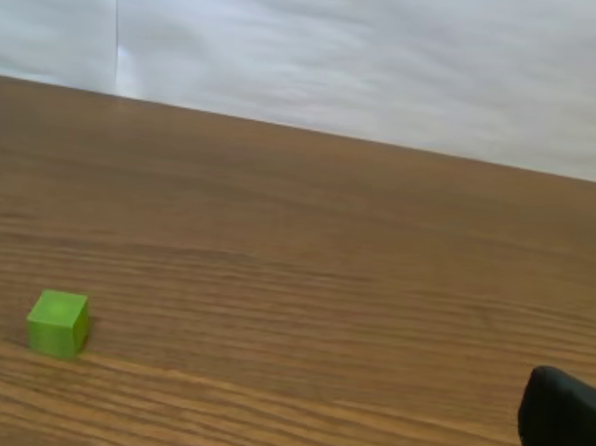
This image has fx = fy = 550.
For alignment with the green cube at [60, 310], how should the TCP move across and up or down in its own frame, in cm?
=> left: 11.3 cm / down: 11.6 cm
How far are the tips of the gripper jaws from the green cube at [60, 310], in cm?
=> approx. 24.0 cm
